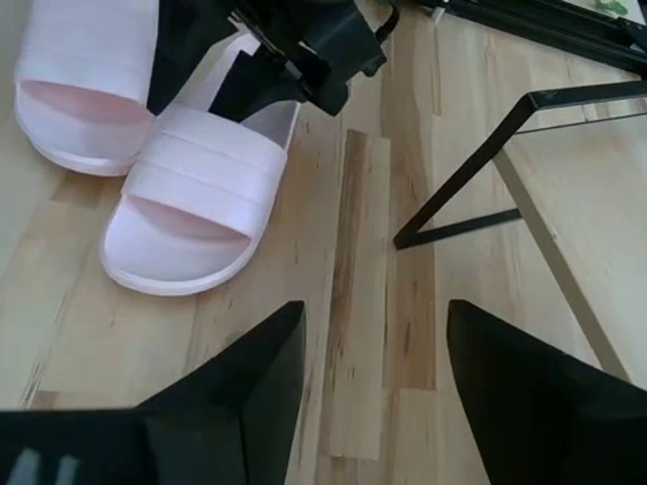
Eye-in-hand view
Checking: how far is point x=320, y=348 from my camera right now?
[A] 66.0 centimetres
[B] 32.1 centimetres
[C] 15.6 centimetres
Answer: [B]
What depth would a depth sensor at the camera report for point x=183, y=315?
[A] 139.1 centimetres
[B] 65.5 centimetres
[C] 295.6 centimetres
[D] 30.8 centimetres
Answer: [D]
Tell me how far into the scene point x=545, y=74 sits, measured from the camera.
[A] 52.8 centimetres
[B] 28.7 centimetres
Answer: [A]
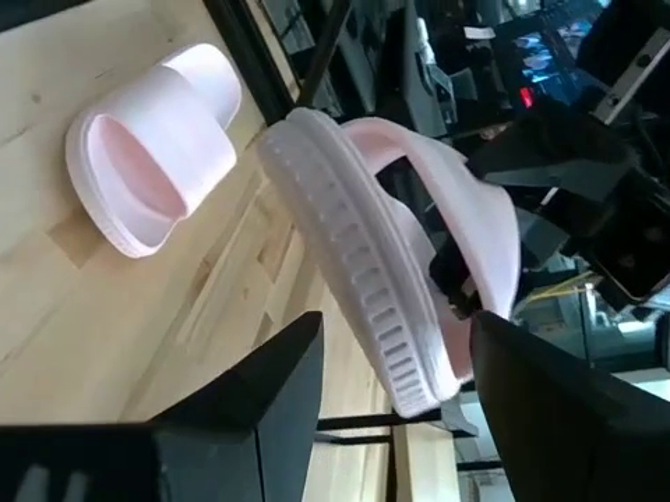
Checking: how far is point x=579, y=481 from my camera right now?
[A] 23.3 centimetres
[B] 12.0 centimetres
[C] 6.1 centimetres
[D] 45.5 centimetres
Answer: [C]
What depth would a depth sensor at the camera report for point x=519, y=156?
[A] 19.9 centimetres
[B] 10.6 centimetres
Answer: [A]
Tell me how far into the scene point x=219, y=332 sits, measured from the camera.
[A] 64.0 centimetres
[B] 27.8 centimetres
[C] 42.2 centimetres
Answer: [C]
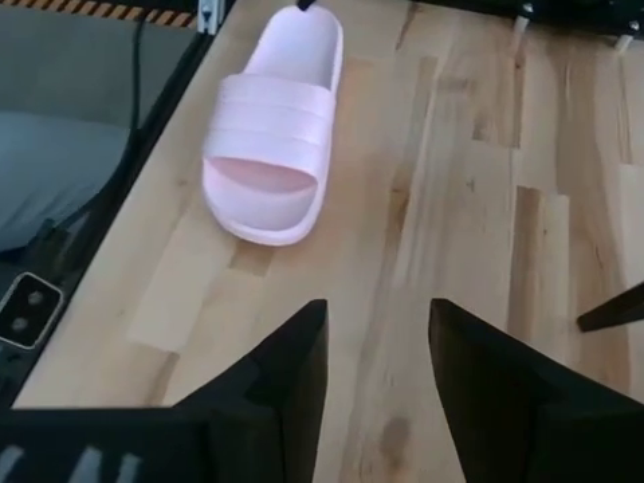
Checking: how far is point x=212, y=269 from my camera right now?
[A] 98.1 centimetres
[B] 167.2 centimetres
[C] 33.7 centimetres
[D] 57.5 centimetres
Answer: [C]
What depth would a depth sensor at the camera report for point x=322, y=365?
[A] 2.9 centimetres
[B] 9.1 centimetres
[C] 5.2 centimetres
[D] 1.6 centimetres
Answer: [B]
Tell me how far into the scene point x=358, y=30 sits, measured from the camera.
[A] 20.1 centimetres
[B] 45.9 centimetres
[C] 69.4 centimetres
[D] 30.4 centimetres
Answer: [B]
